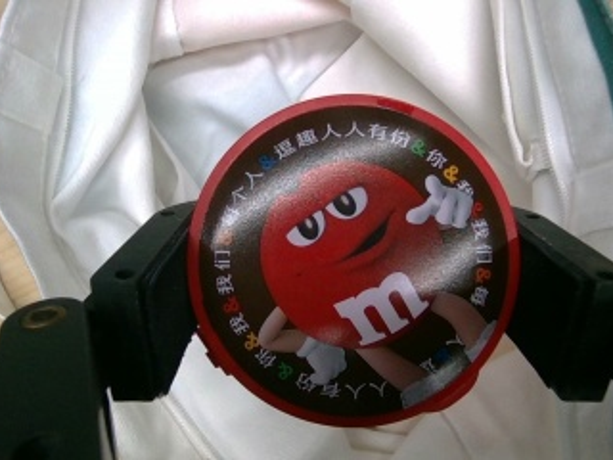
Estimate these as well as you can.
Q1. width of the round red-lidded candy tin at column 353, row 238 (millimeters)? Format: JSON
A1. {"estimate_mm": 66}

Q2. how far between the bag at column 121, row 89 and the round red-lidded candy tin at column 353, row 238
[millimeters] Format: JSON
A2. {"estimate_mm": 151}

Q3. Which has the lower depth value, the bag at column 121, row 89 or the round red-lidded candy tin at column 353, row 238? Format: JSON
A3. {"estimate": "round red-lidded candy tin"}

